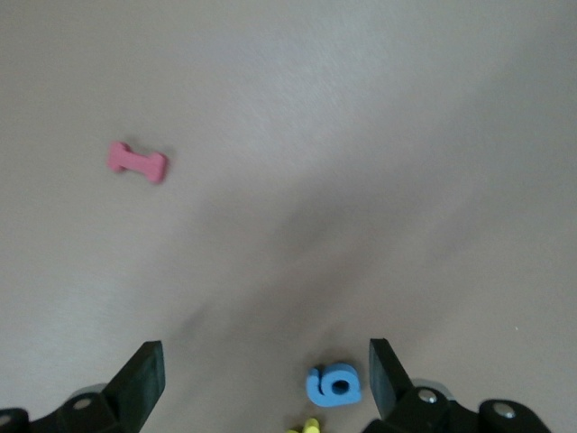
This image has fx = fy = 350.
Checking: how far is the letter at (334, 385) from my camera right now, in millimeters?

220 millimeters

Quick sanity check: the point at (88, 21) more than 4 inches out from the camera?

yes

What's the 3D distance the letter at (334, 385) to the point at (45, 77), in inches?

9.9 inches

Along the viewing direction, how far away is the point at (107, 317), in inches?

8.6 inches

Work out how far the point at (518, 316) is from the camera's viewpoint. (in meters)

0.213 meters

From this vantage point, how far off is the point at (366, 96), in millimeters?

196 millimeters

